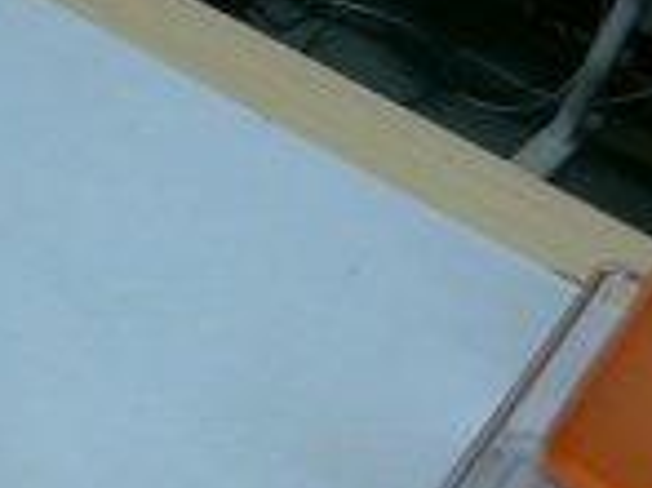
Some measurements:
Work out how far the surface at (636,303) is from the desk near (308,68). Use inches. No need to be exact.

11 in

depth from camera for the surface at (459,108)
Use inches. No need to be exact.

72 in

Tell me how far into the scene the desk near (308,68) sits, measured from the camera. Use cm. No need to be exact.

52 cm

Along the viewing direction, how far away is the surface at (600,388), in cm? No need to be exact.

30 cm

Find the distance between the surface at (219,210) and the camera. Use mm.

377 mm

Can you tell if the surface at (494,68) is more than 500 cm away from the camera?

nope

